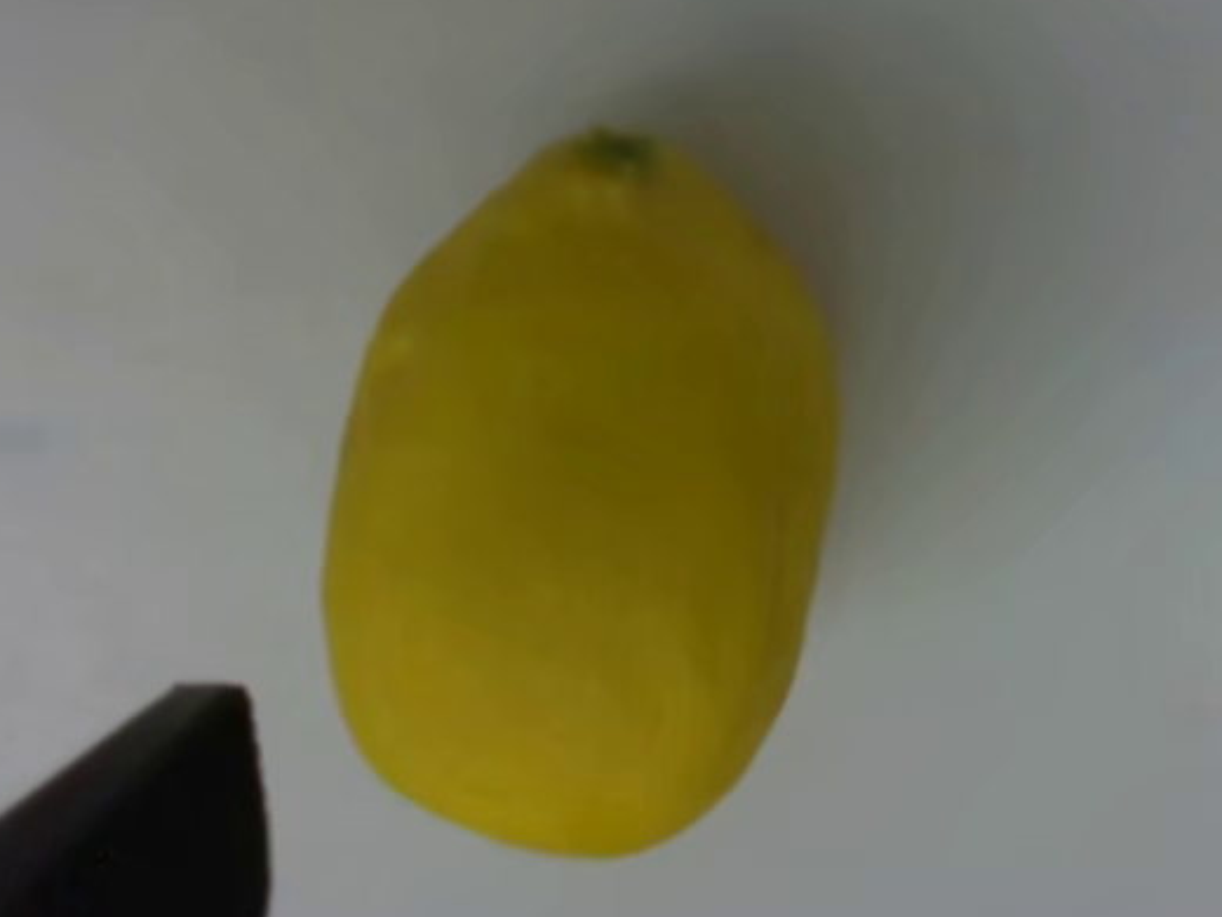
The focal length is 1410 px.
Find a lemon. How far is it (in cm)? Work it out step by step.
Pixel: (579, 509)
Edges: (505, 840), (663, 145)
Span in the image = √((663 - 505)² + (840 - 145)²) = 713 px
True span ≈ 7.9 cm
Depth = focal length × true span / span in the image = 1410 × 7.9 / 713 = 15.6 cm
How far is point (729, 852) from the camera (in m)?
0.22
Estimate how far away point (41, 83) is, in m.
0.20
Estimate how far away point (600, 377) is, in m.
0.15
